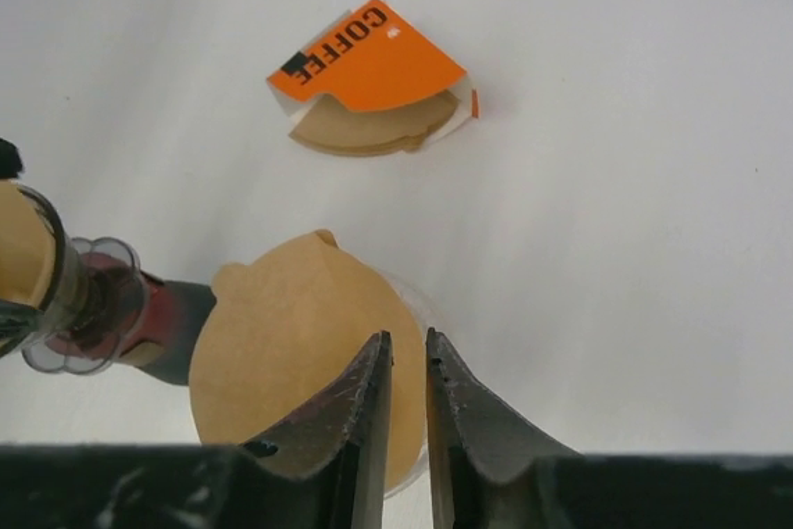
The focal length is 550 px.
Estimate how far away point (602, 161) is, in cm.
46.0
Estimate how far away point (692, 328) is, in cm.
40.9
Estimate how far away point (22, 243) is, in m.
0.304
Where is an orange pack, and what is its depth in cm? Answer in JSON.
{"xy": [371, 90], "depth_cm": 45.2}
